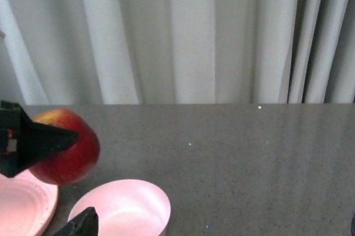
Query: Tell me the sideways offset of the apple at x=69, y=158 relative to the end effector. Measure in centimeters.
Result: My estimate is 14.8cm left.
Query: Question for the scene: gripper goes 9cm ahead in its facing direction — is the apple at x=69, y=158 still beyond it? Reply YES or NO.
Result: YES
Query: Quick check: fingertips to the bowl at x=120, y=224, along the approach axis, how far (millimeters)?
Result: It's 221mm.
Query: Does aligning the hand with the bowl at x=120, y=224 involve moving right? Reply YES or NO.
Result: NO
